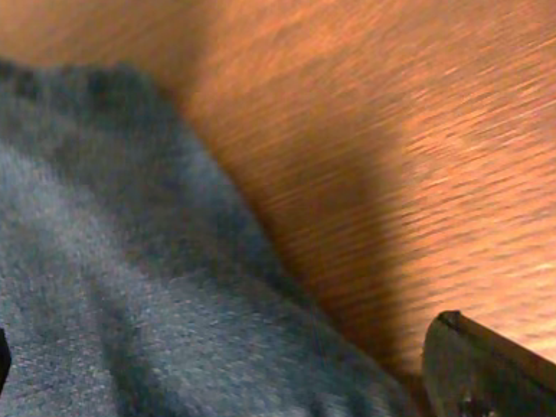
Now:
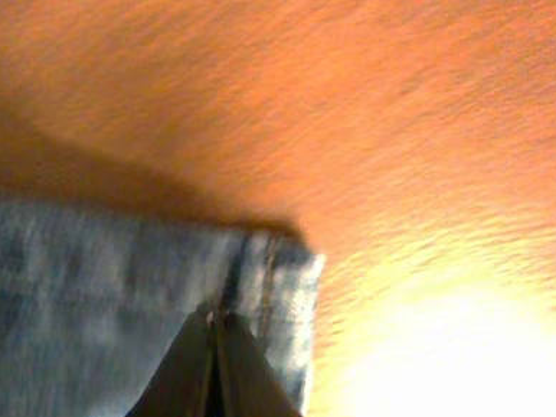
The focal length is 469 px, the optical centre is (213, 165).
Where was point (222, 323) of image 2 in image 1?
on the gripper
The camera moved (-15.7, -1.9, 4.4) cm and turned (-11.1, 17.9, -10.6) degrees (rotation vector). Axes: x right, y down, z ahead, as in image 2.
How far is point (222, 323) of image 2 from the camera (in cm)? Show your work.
Same point in image 1: it moves with the camera, so can't triangulate
Depth ≈ 8.8 cm
